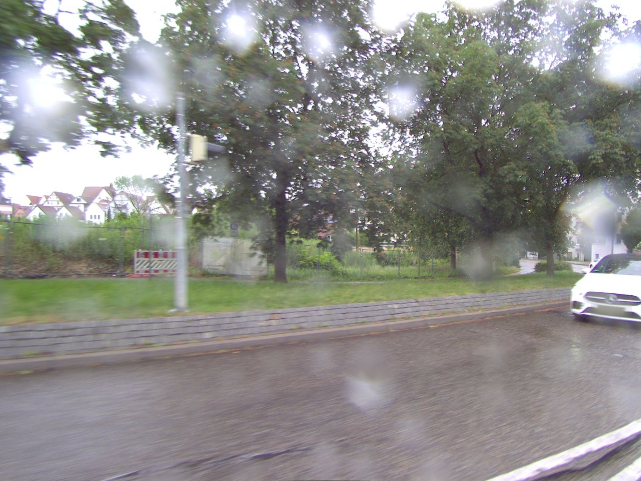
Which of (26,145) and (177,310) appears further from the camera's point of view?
(26,145)

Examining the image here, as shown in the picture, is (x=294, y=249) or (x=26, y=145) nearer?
(x=26, y=145)

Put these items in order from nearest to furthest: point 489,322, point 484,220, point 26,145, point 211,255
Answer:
1. point 26,145
2. point 489,322
3. point 484,220
4. point 211,255

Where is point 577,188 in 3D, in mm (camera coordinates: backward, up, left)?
(-23516, 3032, -15531)

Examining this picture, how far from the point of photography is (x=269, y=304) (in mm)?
7045

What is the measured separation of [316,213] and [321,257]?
45.4ft

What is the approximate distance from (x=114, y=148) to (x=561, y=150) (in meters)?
12.8

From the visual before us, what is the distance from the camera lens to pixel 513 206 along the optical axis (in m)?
14.2

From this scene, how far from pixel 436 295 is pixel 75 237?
15.4 meters

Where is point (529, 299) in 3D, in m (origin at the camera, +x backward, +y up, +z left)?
(-10.61, -1.54, -5.69)

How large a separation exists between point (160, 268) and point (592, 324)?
50.8 ft

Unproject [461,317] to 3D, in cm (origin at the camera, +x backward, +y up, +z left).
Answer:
(-832, -157, -300)

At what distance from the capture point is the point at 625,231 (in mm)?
47725

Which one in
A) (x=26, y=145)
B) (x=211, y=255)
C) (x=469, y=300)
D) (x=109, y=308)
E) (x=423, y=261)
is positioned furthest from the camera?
(x=423, y=261)

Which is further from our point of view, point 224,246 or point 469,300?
point 224,246

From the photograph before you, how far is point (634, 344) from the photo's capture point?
808 centimetres

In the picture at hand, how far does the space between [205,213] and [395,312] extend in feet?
21.9

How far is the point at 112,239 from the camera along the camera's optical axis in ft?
57.9

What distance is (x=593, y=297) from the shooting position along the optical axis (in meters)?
8.72

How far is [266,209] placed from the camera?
39.2ft

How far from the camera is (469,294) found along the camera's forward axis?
9.37 m

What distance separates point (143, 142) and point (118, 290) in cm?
817

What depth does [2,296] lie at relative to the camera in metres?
6.18
